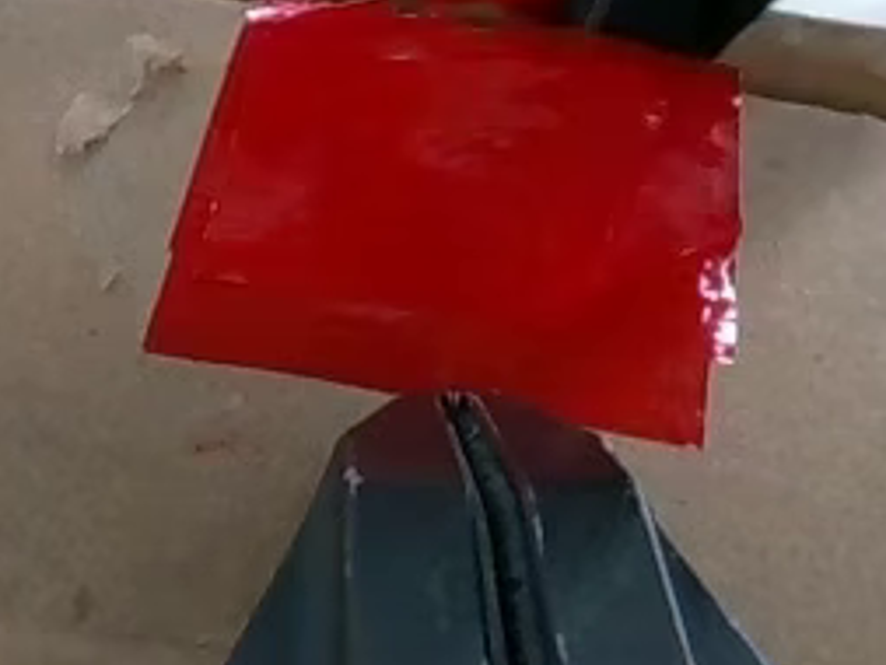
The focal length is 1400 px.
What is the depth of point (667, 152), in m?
0.121
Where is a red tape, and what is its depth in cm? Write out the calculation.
Location: (481, 204)
Edge pixels: (212, 128), (736, 219)
Size in pixels = sqrt((736 - 212)**2 + (219 - 128)**2) = 532 px
Physical size ~ 4.5 cm
Distance = focal length * physical size / size in pixels = 1400 * 4.5 / 532 = 11.8 cm
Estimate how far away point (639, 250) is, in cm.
11.6
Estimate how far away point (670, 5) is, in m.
0.132
